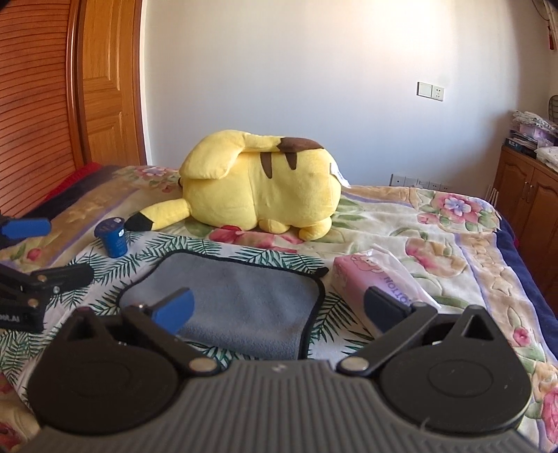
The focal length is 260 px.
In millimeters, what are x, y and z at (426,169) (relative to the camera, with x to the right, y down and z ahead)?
(895, -361, 1374)

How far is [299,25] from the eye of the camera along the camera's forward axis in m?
1.138

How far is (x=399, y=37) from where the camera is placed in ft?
3.408

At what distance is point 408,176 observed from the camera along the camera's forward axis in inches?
56.26

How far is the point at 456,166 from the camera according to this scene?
129.9 centimetres

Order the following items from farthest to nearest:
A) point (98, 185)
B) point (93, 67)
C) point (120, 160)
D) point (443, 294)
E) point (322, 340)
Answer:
point (120, 160)
point (93, 67)
point (98, 185)
point (443, 294)
point (322, 340)

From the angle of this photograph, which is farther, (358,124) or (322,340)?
(358,124)

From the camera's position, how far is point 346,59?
118.8 cm

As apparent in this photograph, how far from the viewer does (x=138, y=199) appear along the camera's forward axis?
696 millimetres

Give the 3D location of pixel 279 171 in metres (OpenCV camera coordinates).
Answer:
(-0.001, -0.123, 0.552)

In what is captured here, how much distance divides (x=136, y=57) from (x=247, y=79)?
871 mm

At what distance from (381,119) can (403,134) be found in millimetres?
158

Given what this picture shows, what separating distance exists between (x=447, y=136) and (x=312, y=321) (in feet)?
4.841

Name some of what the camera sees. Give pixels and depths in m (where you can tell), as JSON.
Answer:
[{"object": "bed", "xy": [436, 223], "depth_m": 0.646}, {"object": "palm-print cloth", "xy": [243, 253], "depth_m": 0.492}, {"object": "grey black-trimmed microfibre towel", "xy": [240, 300], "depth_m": 0.371}, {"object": "pink tissue pack", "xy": [380, 282]}]

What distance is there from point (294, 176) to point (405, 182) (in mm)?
1189

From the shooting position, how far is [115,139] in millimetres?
1377

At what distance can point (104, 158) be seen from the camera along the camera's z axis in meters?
1.318

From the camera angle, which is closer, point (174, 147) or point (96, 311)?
point (96, 311)
